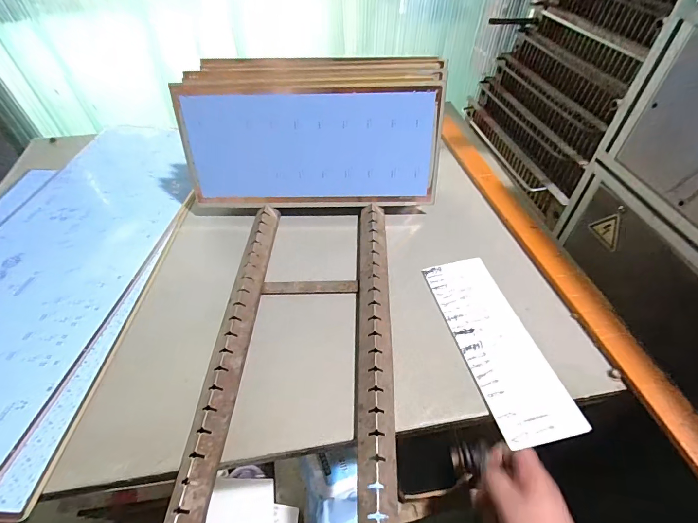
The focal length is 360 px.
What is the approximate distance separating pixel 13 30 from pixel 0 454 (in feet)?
4.525

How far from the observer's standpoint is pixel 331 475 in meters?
0.417

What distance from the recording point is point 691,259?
0.352 meters

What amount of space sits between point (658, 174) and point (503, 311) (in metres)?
0.211

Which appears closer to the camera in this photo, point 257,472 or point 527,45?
point 257,472

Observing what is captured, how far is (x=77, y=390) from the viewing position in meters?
0.354

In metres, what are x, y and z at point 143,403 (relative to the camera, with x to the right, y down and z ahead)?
(-0.205, 0.141, 0.359)

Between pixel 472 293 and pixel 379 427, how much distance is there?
192mm

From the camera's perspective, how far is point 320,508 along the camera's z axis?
1.375ft

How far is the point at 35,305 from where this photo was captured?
42.3cm

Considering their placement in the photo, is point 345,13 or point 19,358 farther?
point 345,13

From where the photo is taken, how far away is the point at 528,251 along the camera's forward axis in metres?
0.445

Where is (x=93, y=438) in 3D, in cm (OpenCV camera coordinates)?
(-23.3, 16.1, 32.8)

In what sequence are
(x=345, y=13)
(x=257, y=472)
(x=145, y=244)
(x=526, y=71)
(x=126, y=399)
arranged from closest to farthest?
1. (x=126, y=399)
2. (x=145, y=244)
3. (x=257, y=472)
4. (x=526, y=71)
5. (x=345, y=13)

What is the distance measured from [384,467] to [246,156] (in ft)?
1.283

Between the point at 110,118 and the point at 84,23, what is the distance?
0.942 feet

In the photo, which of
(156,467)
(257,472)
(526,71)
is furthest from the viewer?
(526,71)

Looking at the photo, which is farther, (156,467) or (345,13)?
(345,13)

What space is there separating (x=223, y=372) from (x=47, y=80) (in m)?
1.383

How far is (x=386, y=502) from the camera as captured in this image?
27.1cm

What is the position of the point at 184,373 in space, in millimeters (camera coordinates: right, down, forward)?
(-175, 119, 384)

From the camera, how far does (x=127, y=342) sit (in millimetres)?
392

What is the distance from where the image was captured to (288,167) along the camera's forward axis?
1.582ft
